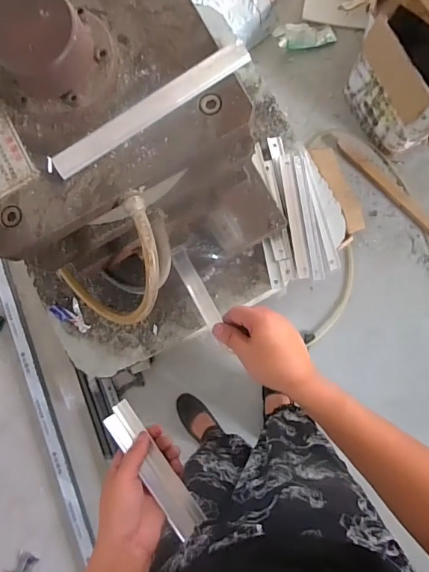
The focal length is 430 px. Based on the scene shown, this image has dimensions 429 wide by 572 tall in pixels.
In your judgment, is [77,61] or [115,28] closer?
[77,61]

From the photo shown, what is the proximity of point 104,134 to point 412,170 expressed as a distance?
4.587ft

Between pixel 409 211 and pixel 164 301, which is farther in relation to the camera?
pixel 409 211

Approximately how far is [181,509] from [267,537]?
0.329ft

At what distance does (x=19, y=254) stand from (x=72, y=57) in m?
0.143

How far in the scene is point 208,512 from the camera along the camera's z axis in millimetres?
663

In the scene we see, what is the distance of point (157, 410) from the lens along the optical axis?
1.432m

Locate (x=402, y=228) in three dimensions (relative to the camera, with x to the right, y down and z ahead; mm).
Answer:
(632, -195, 1436)

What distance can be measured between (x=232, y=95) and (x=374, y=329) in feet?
4.136

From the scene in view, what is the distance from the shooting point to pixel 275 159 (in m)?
0.572

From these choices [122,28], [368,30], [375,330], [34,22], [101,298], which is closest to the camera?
[34,22]

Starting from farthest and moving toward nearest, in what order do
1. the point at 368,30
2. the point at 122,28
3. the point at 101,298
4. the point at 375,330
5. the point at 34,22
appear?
1. the point at 375,330
2. the point at 368,30
3. the point at 101,298
4. the point at 122,28
5. the point at 34,22

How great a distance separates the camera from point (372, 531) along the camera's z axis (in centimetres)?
50.3

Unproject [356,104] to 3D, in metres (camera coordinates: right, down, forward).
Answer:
(0.479, -0.615, 1.445)

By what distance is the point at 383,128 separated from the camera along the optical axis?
137.6 cm

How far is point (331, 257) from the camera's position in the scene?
21.95 inches

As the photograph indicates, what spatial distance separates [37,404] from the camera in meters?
1.448

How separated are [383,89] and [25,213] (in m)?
1.263

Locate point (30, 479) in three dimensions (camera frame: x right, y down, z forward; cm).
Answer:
(-62.5, 65.8, 145.0)

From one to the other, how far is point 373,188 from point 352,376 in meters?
0.636

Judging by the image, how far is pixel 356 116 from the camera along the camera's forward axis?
1.480 metres

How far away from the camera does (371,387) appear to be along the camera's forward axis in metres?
1.413
